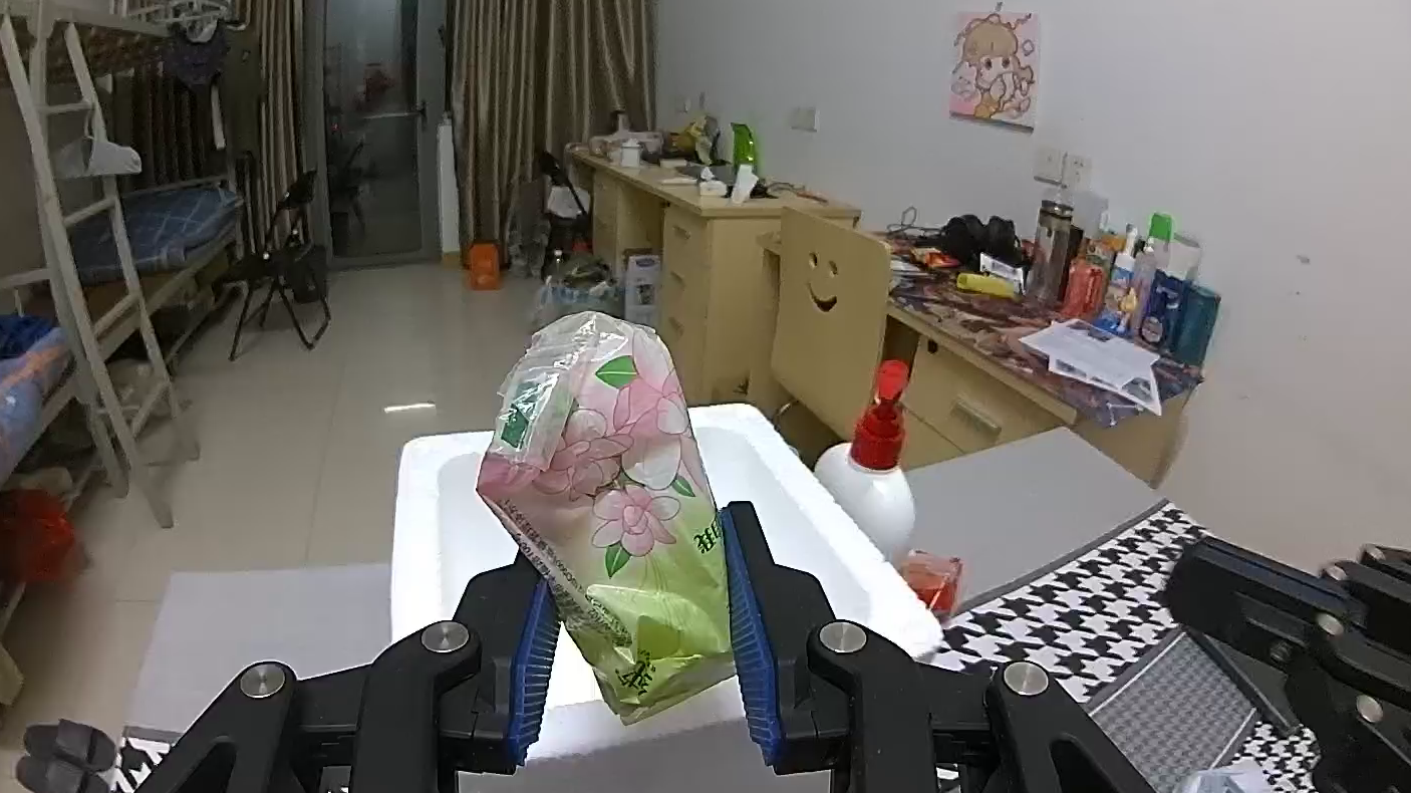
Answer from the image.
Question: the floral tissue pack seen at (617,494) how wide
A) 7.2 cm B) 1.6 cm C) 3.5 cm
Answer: C)

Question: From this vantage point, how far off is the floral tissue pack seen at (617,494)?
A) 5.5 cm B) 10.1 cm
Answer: B)

